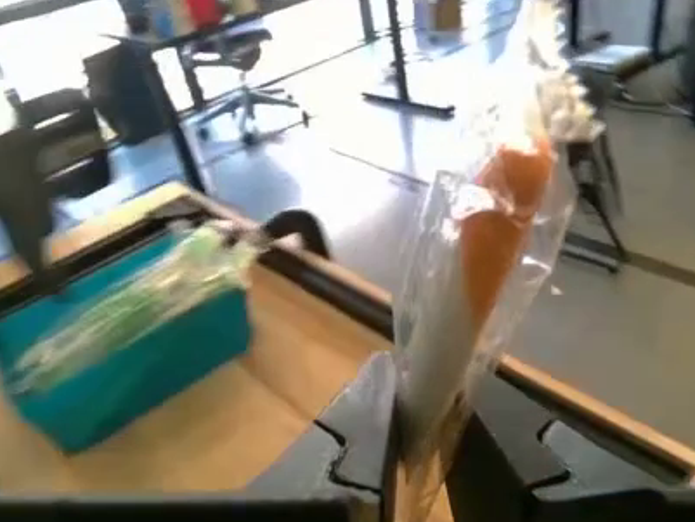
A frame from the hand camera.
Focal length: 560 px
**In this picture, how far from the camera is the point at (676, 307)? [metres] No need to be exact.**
It's about 1.64 m away.

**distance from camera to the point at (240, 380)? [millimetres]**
Looks like 446 mm.

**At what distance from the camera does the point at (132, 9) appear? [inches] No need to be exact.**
The camera is 91 in from the point at (132, 9).

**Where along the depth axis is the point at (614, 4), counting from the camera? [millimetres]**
Its depth is about 3812 mm.

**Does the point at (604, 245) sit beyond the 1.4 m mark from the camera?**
yes

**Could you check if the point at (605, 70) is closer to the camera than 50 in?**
no

